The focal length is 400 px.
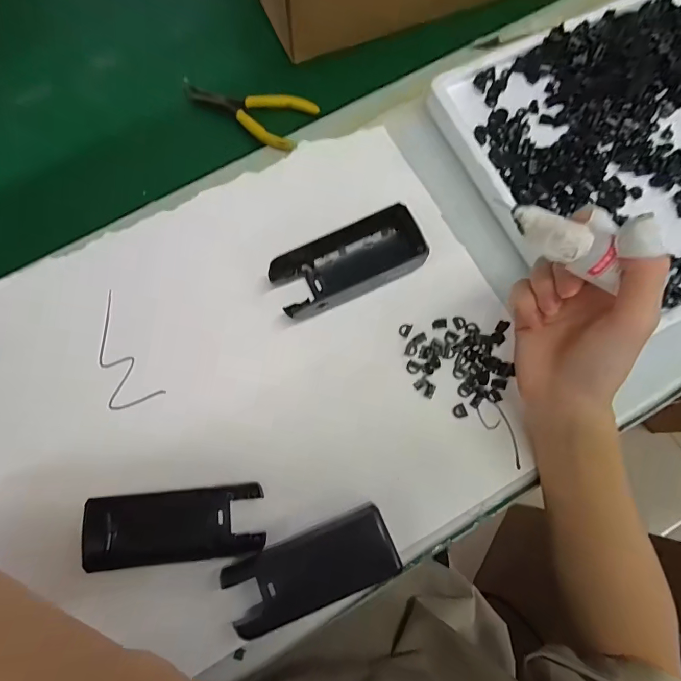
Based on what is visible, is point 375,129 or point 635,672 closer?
point 635,672

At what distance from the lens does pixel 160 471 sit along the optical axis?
29.0 centimetres

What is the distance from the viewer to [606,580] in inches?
10.60

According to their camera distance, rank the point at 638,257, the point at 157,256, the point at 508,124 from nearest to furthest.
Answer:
the point at 638,257
the point at 157,256
the point at 508,124

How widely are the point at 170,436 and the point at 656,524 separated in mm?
1219

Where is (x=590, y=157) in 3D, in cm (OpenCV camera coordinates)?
(19.1, -13.8, 33.5)

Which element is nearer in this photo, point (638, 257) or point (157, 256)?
point (638, 257)

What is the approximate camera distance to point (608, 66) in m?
0.354

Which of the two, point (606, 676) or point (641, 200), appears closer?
point (606, 676)

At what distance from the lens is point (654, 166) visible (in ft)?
1.097

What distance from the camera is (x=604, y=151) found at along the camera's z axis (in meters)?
0.337

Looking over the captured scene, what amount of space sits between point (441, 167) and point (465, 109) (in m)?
0.045

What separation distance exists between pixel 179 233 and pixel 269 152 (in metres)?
0.105

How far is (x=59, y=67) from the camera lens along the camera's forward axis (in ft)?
1.209

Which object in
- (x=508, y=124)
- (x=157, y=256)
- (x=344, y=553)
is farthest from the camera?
(x=508, y=124)

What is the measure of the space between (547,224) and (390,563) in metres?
0.207

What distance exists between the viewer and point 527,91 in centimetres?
35.1

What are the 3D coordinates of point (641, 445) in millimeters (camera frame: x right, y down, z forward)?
(771, 278, 1057)

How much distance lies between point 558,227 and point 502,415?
0.430ft

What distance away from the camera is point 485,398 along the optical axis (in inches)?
11.36

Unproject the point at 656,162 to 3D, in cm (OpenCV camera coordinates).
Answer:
(24.0, -13.3, 33.4)

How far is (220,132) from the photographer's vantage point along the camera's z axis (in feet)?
1.380
